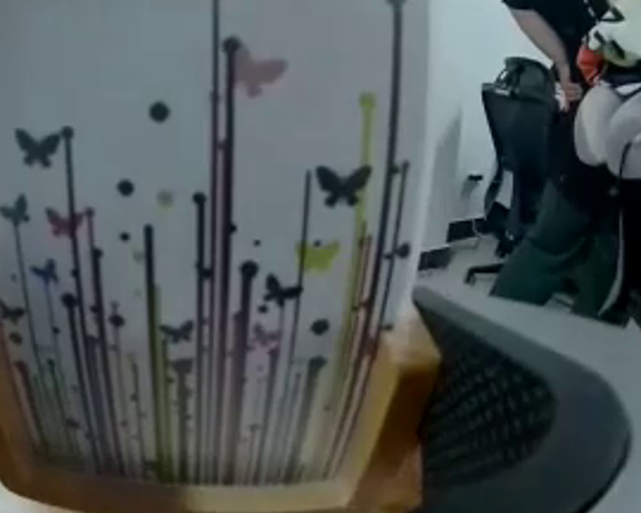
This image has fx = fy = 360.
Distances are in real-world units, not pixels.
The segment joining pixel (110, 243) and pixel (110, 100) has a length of 0.031 m.
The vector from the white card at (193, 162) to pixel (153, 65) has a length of 0.020 m.
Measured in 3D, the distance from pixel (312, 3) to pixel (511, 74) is 1.774 m.
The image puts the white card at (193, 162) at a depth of 0.064 m.
